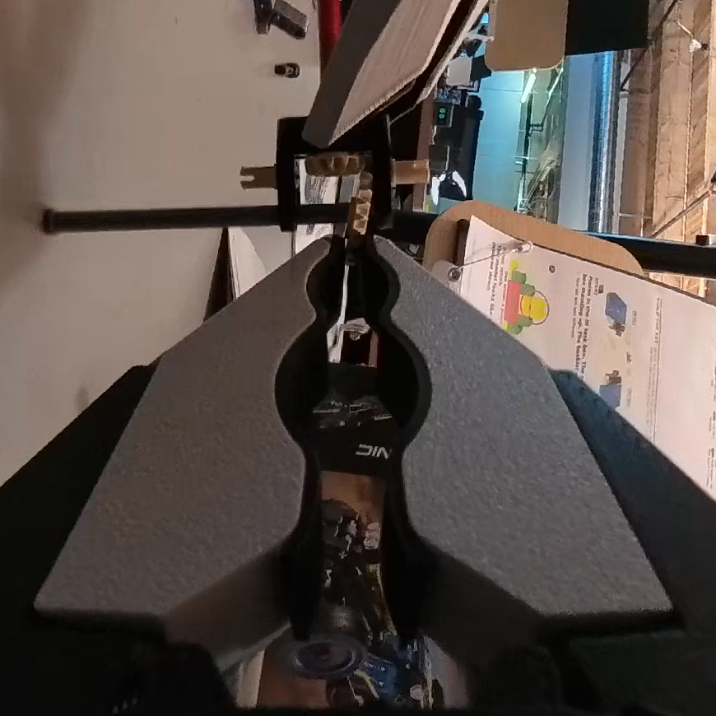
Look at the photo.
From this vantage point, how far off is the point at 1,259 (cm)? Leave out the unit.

12.4

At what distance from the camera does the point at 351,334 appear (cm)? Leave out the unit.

66.9

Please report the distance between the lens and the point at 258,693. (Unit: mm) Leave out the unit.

394

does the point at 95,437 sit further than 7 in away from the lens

no

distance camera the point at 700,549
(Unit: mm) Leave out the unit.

72

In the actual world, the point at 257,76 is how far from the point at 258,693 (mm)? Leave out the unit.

332

